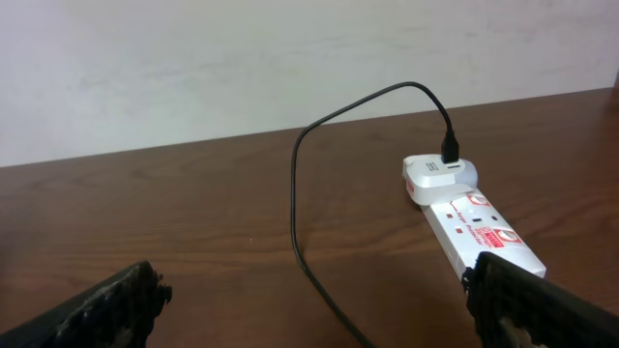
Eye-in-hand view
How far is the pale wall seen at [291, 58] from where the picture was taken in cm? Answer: 55.4 centimetres
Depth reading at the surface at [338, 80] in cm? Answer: 57.5 centimetres
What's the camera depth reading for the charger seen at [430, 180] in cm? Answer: 32.0 centimetres
